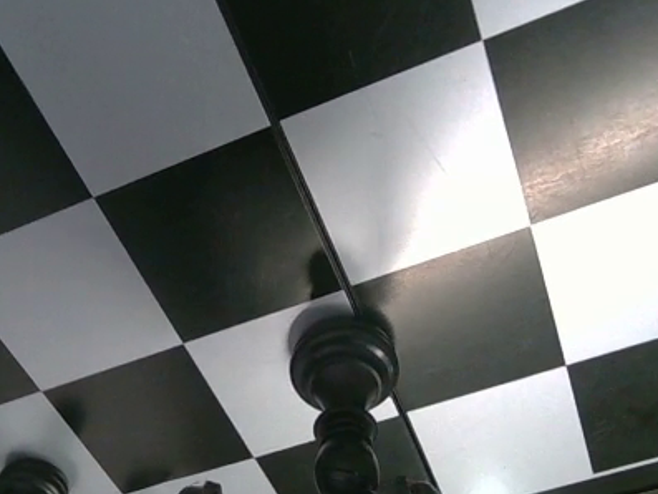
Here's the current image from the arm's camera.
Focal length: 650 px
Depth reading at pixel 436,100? Roughly 3.9 inches from the viewpoint.
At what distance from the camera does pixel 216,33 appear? I'd estimate 3.7 inches.
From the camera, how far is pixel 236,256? 4.4 inches, roughly.
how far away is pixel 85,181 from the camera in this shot Roughly 4.1 inches from the viewpoint.
